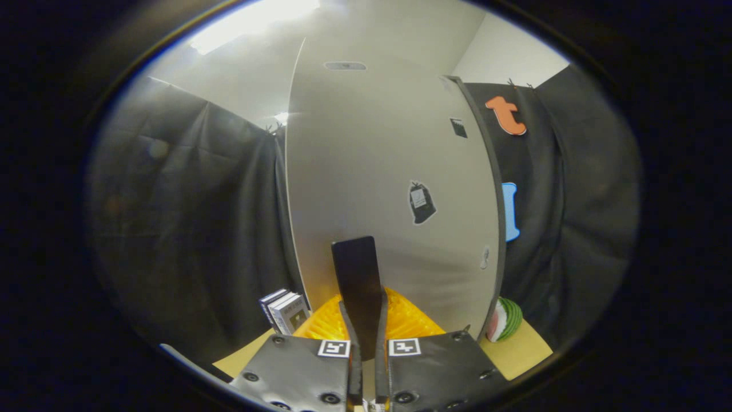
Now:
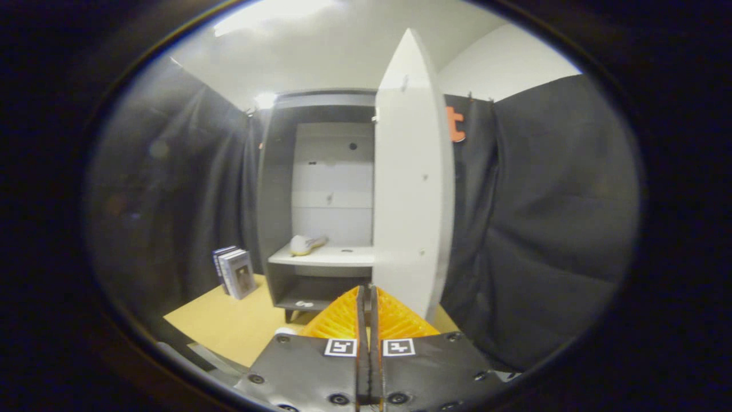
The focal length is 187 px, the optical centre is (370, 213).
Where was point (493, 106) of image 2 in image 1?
[535, 92]
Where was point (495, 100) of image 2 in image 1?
[534, 86]
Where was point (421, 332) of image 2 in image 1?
on the gripper
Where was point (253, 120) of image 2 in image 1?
[278, 138]
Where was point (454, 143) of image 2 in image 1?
[512, 136]
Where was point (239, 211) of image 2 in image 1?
[284, 244]
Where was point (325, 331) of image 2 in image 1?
on the gripper
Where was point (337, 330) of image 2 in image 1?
on the gripper
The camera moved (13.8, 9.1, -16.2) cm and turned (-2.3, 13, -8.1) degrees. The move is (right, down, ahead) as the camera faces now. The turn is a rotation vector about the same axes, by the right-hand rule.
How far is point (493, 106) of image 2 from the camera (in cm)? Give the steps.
Same point in image 1: (535, 92)
Lens distortion: too large to triangulate
Depth ≈ 86.4 cm
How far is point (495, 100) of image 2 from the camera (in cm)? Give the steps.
Same point in image 1: (534, 86)
Lens distortion: too large to triangulate
Depth ≈ 86.3 cm
